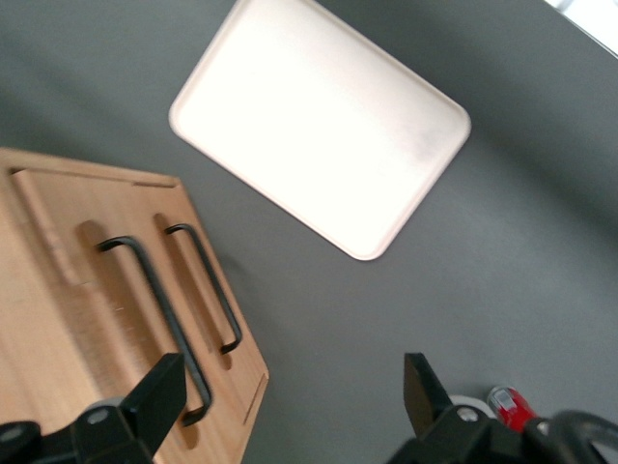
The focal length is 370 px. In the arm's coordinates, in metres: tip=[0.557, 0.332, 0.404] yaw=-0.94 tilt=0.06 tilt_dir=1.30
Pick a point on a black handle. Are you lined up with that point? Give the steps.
Black handle: pixel (191, 416)
Where the gripper would land: (318, 243)
Offset right in the picture ≈ -0.102 m
Offset up in the picture ≈ -0.110 m
Picture right, in the arm's axes = (cos(yaw), sin(yaw)) = (cos(-0.94), sin(-0.94)) = (0.590, -0.808)
Picture up, in the arm's axes = (-sin(yaw), cos(yaw)) = (0.808, 0.590)
Move = offset right × picture right + offset up × picture up = -0.102 × (0.590, -0.808) + (-0.110) × (0.808, 0.590) = (-0.149, 0.018) m
New position = tip + move = (0.557, 0.332) + (-0.149, 0.018) = (0.408, 0.350) m
Length of the move = √((-0.149)² + 0.018²) = 0.150 m
Lined up (within 0.02 m)? 0.150 ≥ 0.02, so no
